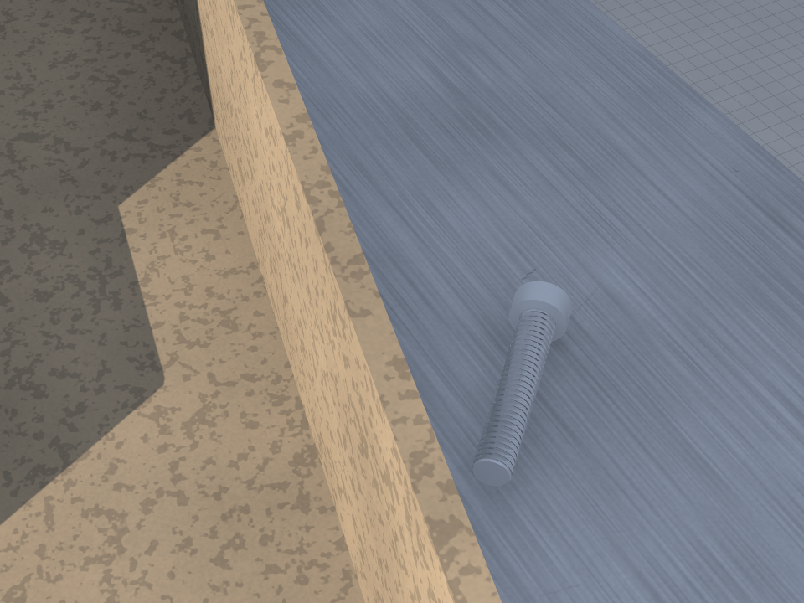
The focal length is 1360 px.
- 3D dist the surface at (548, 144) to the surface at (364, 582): 0.14 metres
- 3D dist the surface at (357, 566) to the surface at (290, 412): 0.04 metres
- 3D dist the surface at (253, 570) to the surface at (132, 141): 0.13 metres
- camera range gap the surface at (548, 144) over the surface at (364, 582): 0.10 metres
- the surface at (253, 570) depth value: 0.24 metres
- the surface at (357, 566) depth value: 0.24 metres
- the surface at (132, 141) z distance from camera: 0.33 metres
